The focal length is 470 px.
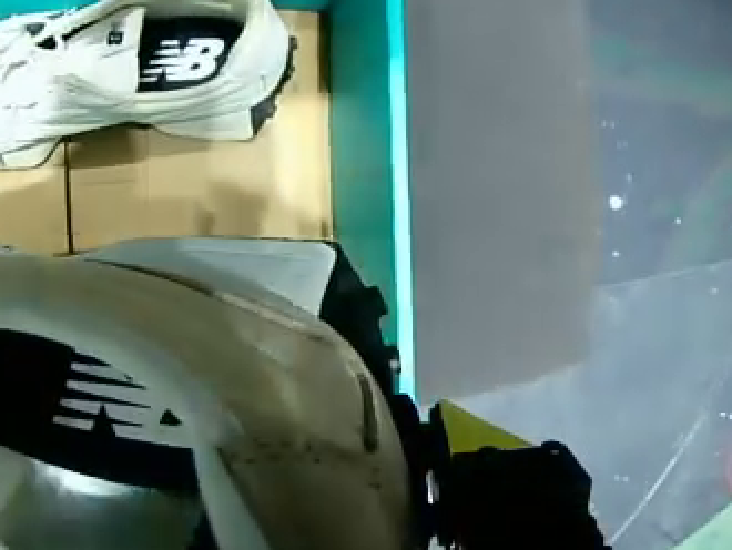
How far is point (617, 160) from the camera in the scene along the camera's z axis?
55.88 inches

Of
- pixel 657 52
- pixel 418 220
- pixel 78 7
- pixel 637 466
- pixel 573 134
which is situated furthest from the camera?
pixel 637 466

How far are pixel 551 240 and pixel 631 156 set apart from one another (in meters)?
1.304

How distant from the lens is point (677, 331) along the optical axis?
1.675 m

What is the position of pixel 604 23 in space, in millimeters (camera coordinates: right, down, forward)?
(820, -875, 1315)

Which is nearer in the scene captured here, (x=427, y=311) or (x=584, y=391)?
(x=427, y=311)

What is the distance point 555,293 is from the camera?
0.456m

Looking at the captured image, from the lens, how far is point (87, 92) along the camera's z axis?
21.5 cm

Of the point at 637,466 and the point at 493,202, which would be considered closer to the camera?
the point at 493,202

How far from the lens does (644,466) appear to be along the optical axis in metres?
1.779

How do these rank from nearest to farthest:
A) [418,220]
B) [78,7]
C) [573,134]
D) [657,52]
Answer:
[78,7], [418,220], [573,134], [657,52]

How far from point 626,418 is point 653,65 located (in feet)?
4.678

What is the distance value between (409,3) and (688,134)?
1764 millimetres

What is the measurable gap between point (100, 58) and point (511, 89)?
0.349 metres

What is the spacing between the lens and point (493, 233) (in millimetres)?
422

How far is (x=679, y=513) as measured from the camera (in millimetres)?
2017

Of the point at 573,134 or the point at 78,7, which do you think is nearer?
the point at 78,7

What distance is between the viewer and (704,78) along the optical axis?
4.997 ft

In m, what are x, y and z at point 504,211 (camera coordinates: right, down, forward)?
(0.129, -0.058, 0.422)

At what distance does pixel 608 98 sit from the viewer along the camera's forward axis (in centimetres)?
136.8

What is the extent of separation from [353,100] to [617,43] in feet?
5.090

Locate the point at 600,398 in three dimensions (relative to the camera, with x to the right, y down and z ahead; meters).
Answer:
(0.869, 0.485, 1.581)

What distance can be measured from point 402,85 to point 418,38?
0.174 meters
